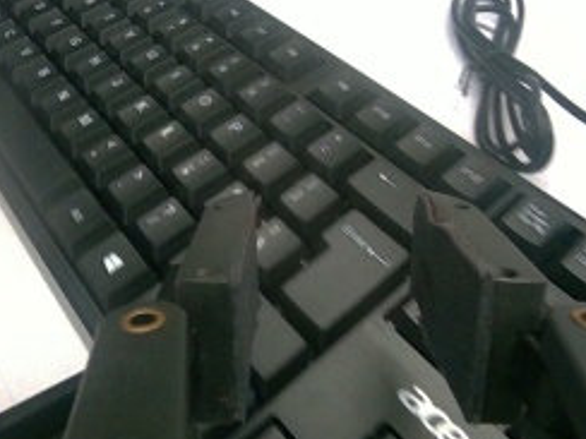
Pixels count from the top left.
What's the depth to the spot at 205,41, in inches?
Around 8.2 in
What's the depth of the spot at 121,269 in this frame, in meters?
Around 0.149 m
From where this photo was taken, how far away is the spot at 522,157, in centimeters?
Around 18.6 cm
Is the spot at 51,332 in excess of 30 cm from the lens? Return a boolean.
False
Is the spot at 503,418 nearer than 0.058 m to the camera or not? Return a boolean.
False
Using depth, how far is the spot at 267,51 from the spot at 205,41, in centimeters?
Around 2.6 cm
